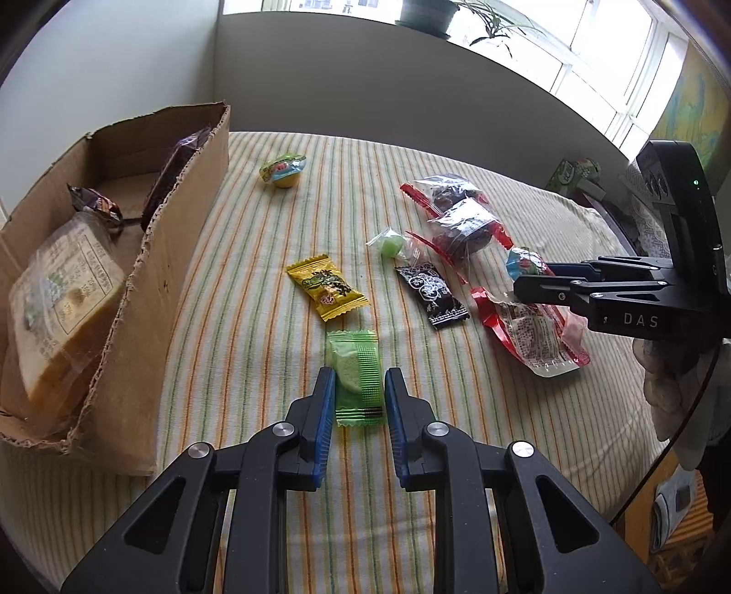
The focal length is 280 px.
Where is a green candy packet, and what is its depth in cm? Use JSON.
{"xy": [351, 351], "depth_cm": 12.7}
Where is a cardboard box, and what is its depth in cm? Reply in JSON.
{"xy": [125, 382], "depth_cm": 6.6}
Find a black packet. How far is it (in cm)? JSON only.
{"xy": [442, 308], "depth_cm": 16.3}
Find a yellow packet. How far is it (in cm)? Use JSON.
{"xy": [315, 275], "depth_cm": 16.0}
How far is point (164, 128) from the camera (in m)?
0.170
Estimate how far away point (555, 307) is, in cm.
19.7
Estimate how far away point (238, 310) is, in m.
0.139
